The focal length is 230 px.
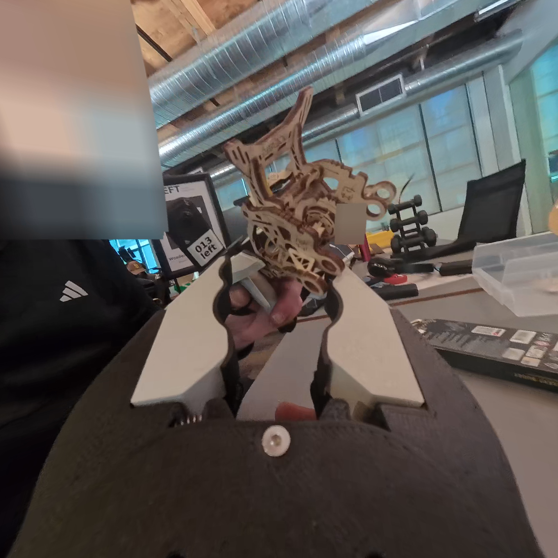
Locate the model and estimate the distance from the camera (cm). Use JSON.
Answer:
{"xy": [289, 229], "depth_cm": 11.5}

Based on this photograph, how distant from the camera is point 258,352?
62.7 cm

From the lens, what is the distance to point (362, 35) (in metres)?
2.505

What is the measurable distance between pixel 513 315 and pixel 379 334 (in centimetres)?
49.6

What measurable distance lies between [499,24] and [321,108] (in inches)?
106.33

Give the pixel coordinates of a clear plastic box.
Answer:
(519, 271)

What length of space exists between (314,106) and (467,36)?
7.872 ft

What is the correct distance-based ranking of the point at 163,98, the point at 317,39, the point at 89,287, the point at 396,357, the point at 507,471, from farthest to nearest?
the point at 317,39 > the point at 163,98 > the point at 89,287 > the point at 396,357 > the point at 507,471

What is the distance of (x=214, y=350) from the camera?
0.074 metres

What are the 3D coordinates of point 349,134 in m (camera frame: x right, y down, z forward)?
(1.408, -2.895, 4.679)

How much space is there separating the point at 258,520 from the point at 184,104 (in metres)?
3.572

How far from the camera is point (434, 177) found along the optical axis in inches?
173.70

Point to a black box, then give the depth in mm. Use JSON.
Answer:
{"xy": [498, 353], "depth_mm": 282}

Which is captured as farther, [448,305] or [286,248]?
[448,305]

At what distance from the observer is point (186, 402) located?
0.062m

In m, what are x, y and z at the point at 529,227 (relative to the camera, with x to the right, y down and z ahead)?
(4.204, -0.854, 3.922)

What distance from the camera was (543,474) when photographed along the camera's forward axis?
17.6 cm

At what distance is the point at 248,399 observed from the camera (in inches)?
15.05

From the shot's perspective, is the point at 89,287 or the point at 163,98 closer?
the point at 89,287

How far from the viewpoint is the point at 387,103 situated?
3.676m
